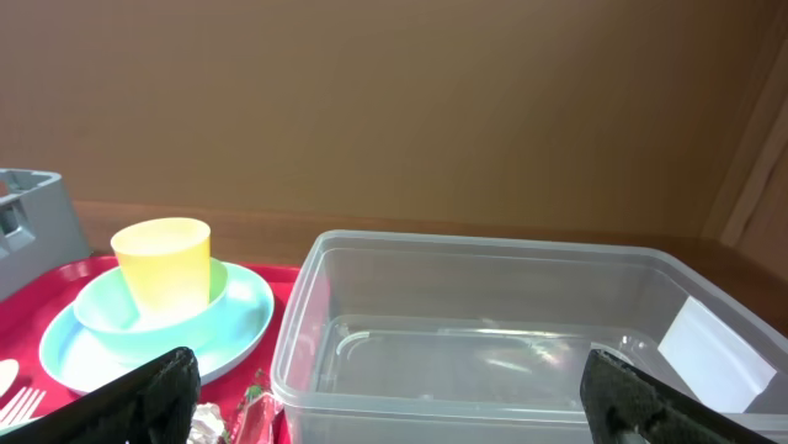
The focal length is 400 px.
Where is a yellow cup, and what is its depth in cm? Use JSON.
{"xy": [163, 246], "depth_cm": 32.8}
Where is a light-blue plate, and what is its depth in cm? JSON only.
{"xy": [78, 363], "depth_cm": 31.4}
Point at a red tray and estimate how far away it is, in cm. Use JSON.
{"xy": [37, 302], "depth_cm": 38.4}
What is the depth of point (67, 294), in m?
0.404
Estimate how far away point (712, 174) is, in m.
0.592
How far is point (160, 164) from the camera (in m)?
0.603
